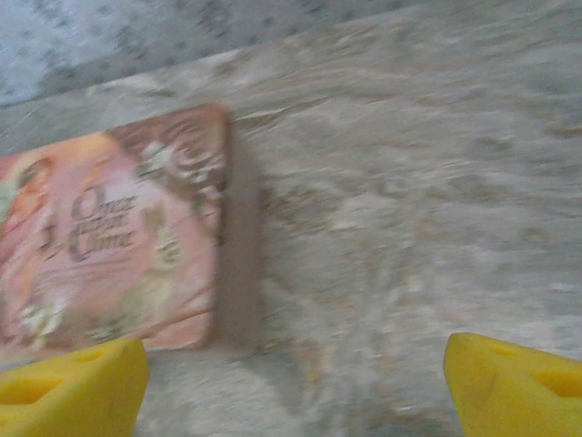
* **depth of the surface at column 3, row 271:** 25 cm
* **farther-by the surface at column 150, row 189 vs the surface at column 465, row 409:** 15 cm
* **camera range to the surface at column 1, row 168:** 30 cm
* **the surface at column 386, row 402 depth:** 23 cm
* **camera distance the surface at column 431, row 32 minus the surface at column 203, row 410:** 8 cm
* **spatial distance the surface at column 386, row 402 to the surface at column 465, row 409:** 16 cm
